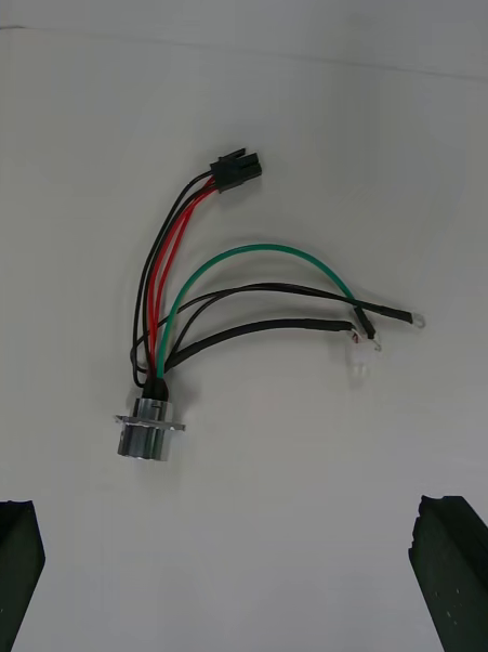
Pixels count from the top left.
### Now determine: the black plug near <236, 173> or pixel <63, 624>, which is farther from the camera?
Pixel <63, 624>

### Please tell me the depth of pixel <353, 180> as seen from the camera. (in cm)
22.0cm

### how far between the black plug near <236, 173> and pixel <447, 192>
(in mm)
109mm

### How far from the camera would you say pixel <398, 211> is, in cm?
22.1cm

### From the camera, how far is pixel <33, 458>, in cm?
24.1cm

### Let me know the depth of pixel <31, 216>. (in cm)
22.7cm

